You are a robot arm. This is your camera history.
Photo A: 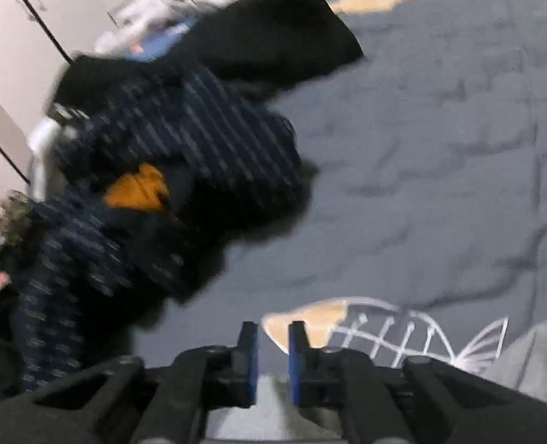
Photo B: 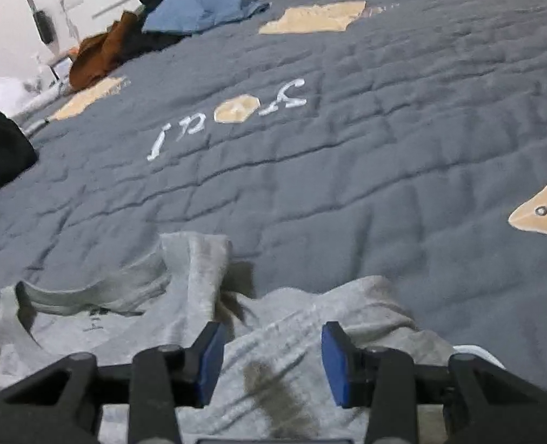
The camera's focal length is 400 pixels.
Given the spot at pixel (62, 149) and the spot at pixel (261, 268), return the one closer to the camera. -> The spot at pixel (261, 268)
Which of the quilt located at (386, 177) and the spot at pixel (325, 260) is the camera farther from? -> The quilt located at (386, 177)
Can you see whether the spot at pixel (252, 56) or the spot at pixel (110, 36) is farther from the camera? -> The spot at pixel (110, 36)
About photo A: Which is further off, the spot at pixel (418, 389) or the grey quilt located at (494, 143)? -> The grey quilt located at (494, 143)
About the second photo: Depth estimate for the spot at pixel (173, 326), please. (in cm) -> About 23.3 centimetres
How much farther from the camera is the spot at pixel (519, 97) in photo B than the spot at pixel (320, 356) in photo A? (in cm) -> 21.7 centimetres
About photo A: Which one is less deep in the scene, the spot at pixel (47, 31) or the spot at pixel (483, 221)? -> The spot at pixel (483, 221)
